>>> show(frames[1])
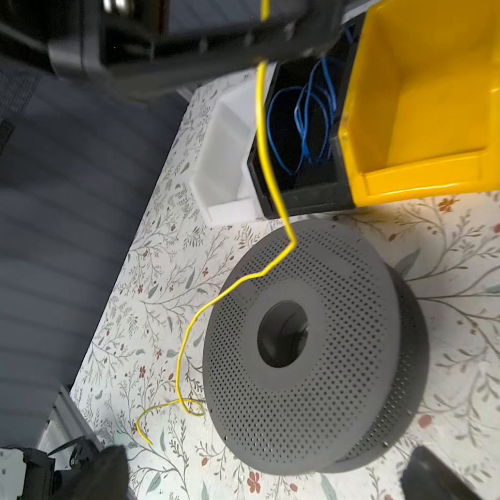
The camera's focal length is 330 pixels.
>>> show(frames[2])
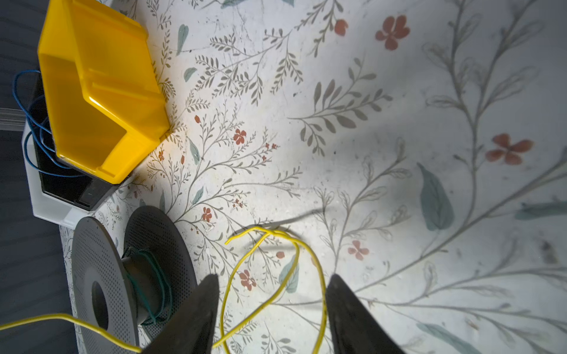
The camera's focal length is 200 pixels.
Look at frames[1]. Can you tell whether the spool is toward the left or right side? right
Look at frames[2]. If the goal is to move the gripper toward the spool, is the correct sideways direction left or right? left
